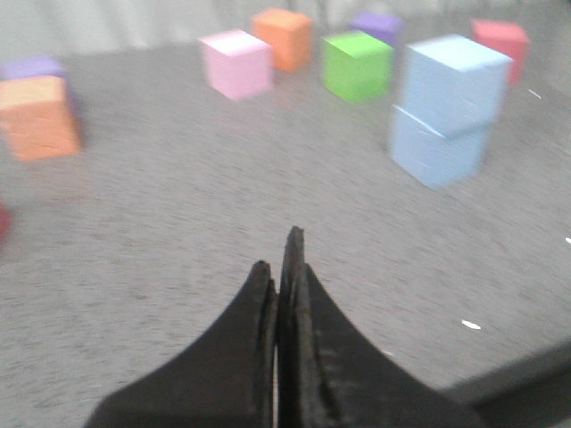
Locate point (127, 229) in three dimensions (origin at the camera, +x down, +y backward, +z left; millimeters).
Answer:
(30, -378, 137)

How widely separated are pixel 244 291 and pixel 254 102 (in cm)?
48.6

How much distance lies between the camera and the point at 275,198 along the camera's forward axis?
0.41 m

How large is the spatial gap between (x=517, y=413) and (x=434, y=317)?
72 millimetres

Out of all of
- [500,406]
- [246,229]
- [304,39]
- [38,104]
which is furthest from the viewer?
[304,39]

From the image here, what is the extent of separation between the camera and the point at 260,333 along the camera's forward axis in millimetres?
88

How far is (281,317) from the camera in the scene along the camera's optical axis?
0.11 m

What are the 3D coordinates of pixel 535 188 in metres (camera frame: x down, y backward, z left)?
(-0.005, -0.422, -0.239)

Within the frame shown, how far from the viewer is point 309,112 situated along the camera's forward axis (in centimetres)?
54.4

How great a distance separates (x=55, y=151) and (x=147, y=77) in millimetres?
211

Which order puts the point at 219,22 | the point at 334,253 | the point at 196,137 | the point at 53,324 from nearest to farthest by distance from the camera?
1. the point at 53,324
2. the point at 334,253
3. the point at 196,137
4. the point at 219,22

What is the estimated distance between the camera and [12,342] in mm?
292

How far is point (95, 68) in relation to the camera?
0.65m

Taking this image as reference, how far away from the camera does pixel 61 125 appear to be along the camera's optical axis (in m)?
0.45

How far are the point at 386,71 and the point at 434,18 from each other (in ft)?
1.14

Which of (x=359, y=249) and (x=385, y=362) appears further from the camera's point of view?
(x=359, y=249)

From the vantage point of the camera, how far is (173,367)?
68 mm

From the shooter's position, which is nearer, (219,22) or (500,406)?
(500,406)

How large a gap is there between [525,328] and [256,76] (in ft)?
1.37

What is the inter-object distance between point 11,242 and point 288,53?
16.52 inches

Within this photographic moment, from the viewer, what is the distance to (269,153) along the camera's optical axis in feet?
1.55

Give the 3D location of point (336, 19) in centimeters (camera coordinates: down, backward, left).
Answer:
(-32.0, -80.3, -9.2)

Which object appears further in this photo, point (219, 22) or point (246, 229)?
point (219, 22)
